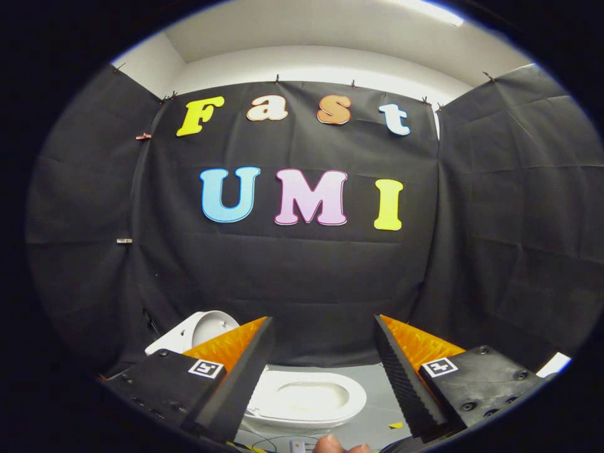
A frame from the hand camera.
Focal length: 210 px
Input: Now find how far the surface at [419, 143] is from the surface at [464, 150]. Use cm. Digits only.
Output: 30.8
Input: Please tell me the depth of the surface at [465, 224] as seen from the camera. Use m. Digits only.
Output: 0.781
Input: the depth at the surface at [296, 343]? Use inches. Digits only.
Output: 39.6
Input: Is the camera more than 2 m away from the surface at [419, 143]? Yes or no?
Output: no
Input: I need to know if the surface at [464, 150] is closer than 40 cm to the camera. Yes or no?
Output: no
